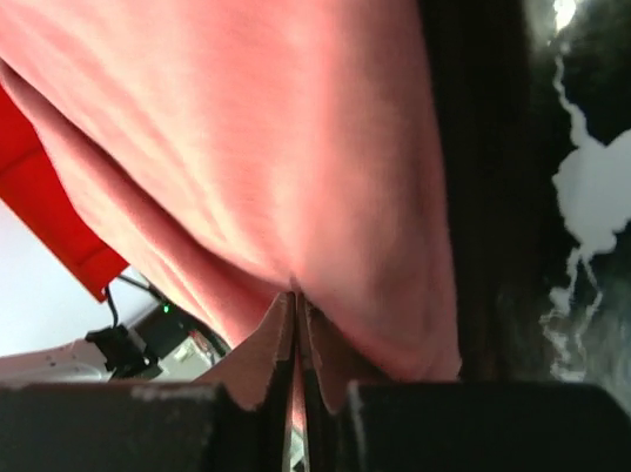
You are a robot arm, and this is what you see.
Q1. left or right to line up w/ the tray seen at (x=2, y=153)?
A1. left

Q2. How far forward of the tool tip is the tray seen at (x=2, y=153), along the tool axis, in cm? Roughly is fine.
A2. 26 cm

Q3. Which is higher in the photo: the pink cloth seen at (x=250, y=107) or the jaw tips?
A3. the pink cloth seen at (x=250, y=107)

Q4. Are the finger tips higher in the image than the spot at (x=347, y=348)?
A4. yes

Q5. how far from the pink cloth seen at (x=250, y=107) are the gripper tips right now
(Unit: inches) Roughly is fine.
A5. 3 in

